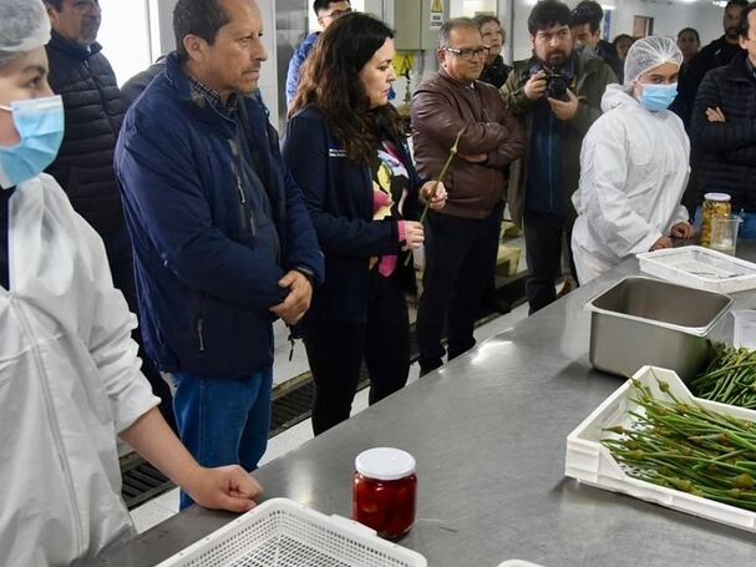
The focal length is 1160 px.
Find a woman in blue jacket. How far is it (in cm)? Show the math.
Location: (358, 212)
Edge pixels: (346, 418), (354, 14)
Size in pixels = √((354 - 346)² + (418 - 14)²) = 404 px
Actual size ≈ 98.6 cm
Distance from the camera = focal length × actual size / size in pixels = 1160 × 98.6 / 404 = 283.1 cm
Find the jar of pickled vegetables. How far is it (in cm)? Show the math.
Location: (386, 491)
Edge pixels: (381, 447), (391, 538)
Size in pixels = √((391 - 381)² + (538 - 447)²) = 92 px
Actual size ≈ 12.7 cm
Distance from the camera = focal length × actual size / size in pixels = 1160 × 12.7 / 92 = 160.1 cm
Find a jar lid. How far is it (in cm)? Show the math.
Location: (385, 464)
Edge pixels: (355, 462), (416, 465)
Size in pixels = √((416 - 355)² + (465 - 462)²) = 61 px
Actual size ≈ 8.4 cm
Distance from the camera = focal length × actual size / size in pixels = 1160 × 8.4 / 61 = 159.7 cm
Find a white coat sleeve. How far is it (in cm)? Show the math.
Location: (116, 340)
Edge pixels: (76, 213), (131, 423)
Size in pixels = √((131 - 76)² + (423 - 213)²) = 217 px
Actual size ≈ 32.0 cm
Distance from the camera = focal length × actual size / size in pixels = 1160 × 32.0 / 217 = 171.1 cm
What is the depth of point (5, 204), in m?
1.580
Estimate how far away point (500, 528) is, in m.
1.678
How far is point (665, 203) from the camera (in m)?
3.250
